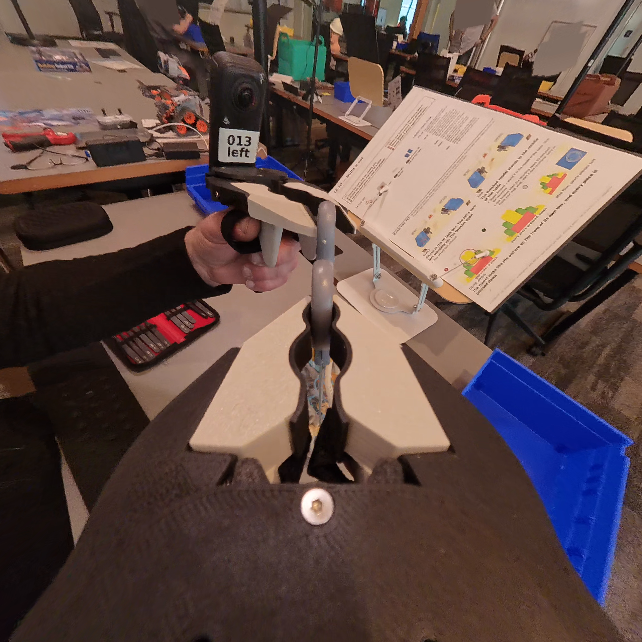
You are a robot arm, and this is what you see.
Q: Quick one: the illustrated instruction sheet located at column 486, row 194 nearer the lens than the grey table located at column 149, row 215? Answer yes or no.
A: yes
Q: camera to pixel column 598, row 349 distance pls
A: 1728 millimeters
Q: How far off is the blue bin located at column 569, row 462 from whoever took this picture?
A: 450 millimeters
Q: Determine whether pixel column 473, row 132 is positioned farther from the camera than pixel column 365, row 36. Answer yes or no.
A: no
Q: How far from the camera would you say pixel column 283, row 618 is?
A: 38 millimeters
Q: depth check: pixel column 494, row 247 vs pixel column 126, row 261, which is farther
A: pixel column 494, row 247
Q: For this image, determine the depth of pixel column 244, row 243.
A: 235 millimeters
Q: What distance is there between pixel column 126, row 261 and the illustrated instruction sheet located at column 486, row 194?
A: 560 millimeters
